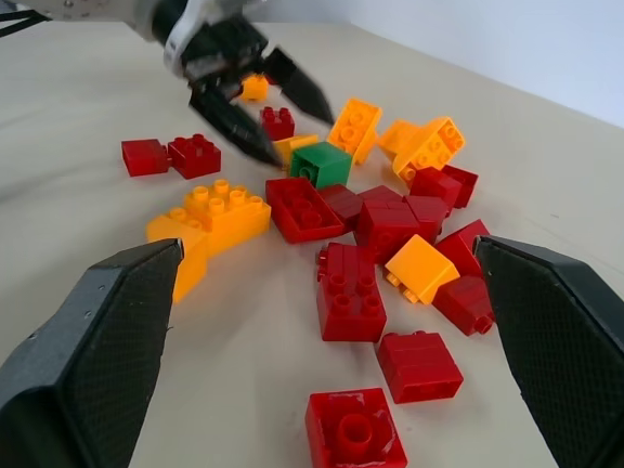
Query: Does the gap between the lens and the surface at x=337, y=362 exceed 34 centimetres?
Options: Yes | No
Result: No
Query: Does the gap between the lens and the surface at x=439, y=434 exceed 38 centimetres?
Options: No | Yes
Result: No
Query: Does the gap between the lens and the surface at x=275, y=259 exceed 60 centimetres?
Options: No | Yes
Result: No
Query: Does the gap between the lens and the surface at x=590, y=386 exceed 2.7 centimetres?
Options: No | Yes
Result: Yes
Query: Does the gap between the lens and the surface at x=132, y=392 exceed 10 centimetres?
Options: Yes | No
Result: No
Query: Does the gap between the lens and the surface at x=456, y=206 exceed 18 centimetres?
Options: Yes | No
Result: Yes
